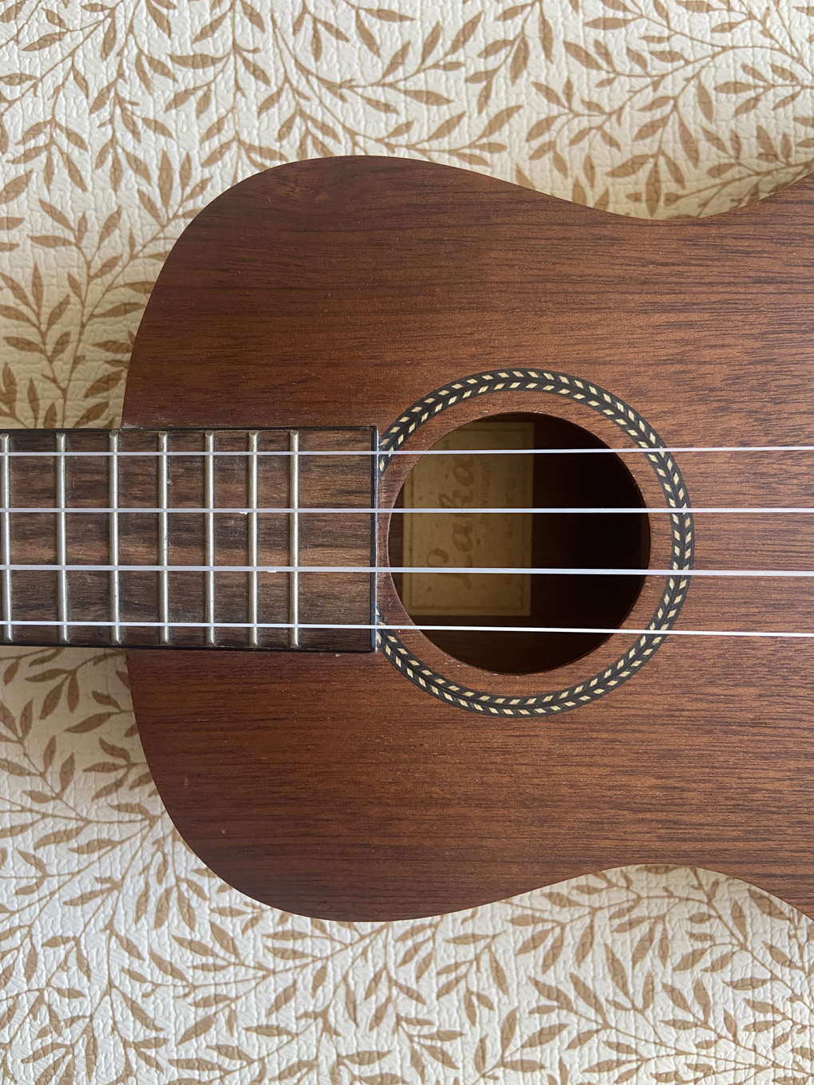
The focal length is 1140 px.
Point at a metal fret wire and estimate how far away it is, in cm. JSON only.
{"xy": [208, 535], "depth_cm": 22.2}
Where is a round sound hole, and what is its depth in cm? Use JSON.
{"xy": [517, 544], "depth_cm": 26.4}
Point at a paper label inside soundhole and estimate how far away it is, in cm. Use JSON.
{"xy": [471, 527], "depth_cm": 26.2}
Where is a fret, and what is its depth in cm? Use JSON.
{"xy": [293, 538], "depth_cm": 22.1}
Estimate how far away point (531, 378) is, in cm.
22.3
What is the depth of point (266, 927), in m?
0.260
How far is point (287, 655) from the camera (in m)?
0.225
